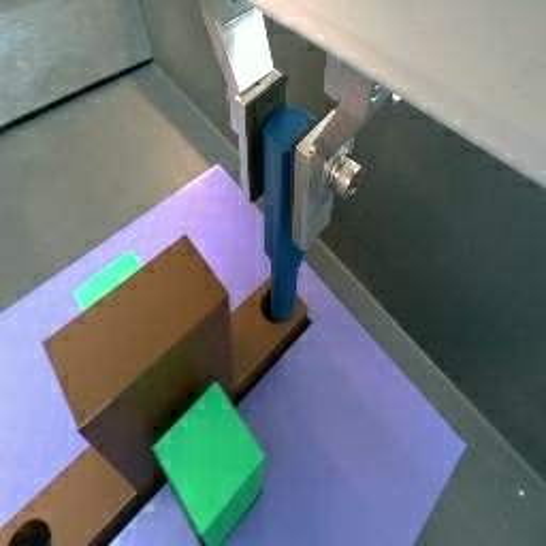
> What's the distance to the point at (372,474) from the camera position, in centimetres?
Roughly 17.5 centimetres.
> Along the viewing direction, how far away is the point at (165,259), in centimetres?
13.4 centimetres or so.
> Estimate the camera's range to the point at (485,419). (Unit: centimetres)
24.8 centimetres, roughly.
